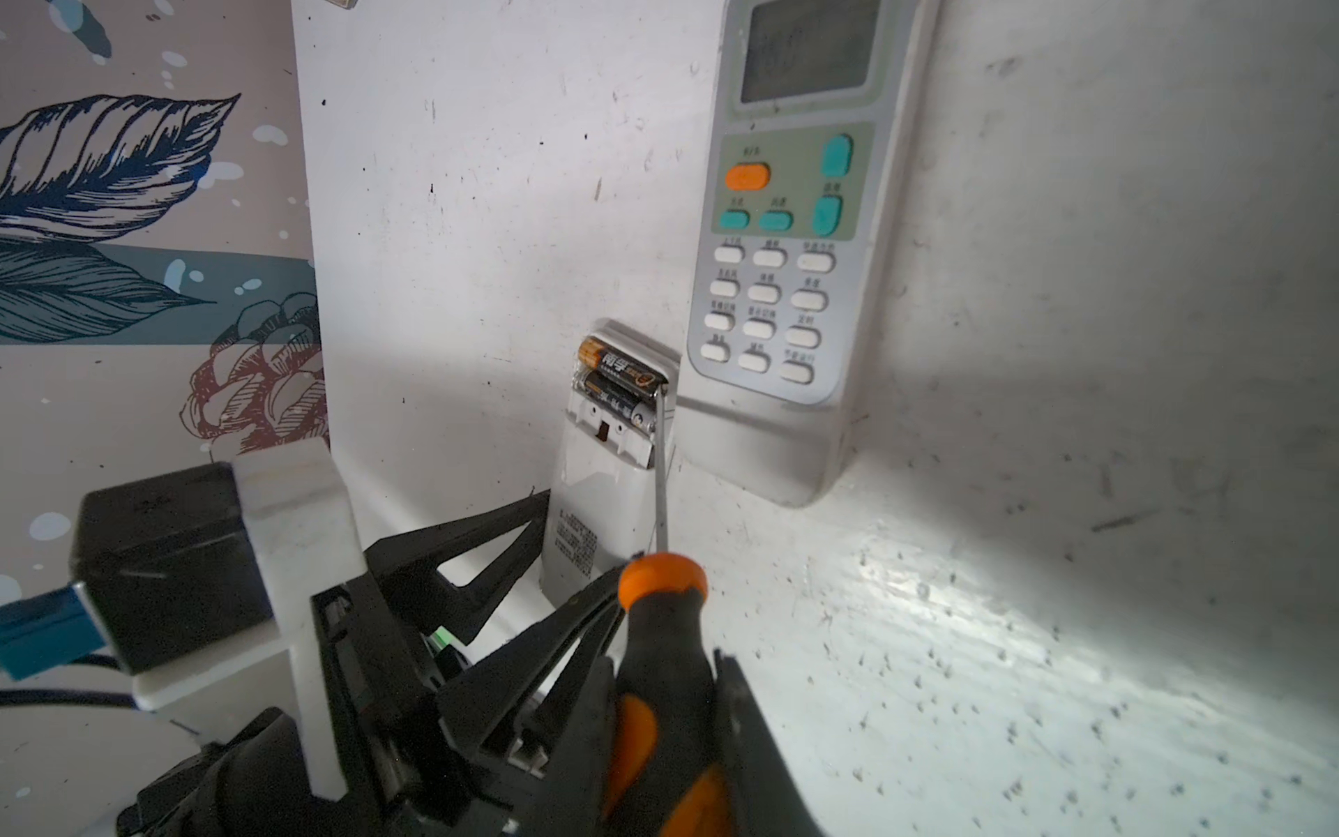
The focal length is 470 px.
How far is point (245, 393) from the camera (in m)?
0.500
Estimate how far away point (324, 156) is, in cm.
41.4
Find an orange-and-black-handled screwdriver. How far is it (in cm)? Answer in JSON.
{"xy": [667, 797], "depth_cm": 6.5}
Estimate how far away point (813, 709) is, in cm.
15.4
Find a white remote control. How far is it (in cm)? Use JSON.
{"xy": [820, 68], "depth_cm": 11.4}
